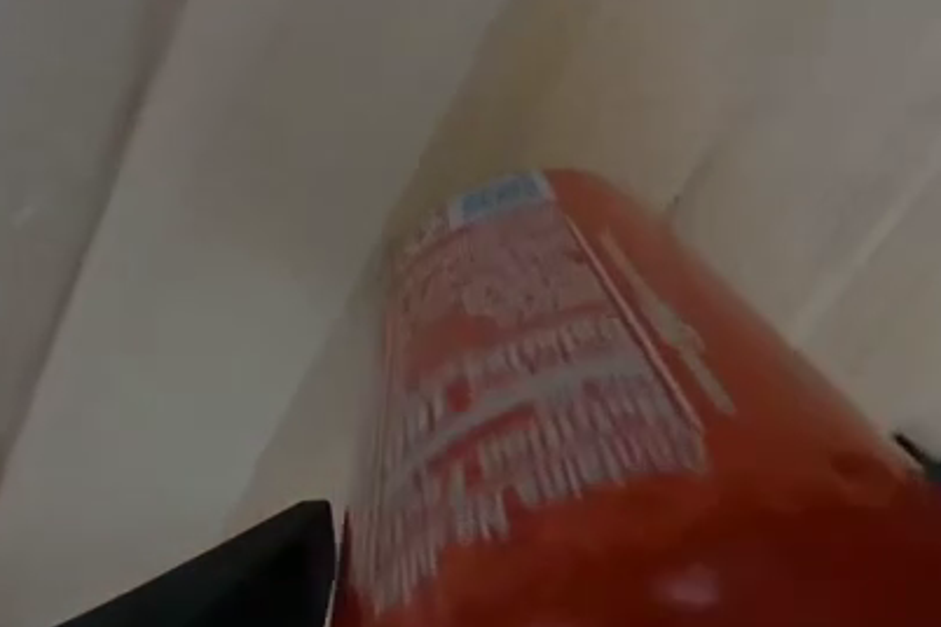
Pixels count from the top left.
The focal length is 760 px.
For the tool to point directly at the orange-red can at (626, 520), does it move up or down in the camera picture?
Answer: up
